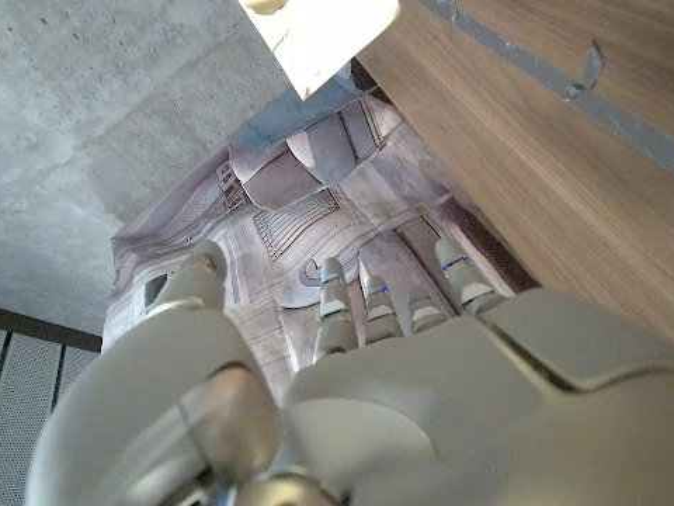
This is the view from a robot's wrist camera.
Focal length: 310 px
When the point at (38, 375) and the point at (520, 23) are compared by camera distance, the farther is the point at (38, 375).
When the point at (589, 52) and the point at (152, 276) are compared by camera distance, the farther is the point at (152, 276).
When the point at (84, 169) and the point at (323, 250) are compared by camera distance, the farther is the point at (84, 169).
The depth of the point at (169, 198) is 95 cm.
The actual distance between the point at (323, 250) and the point at (84, 169) is close to 83 cm.
The distance of the point at (38, 375) from the point at (520, 23) is about 168 cm.
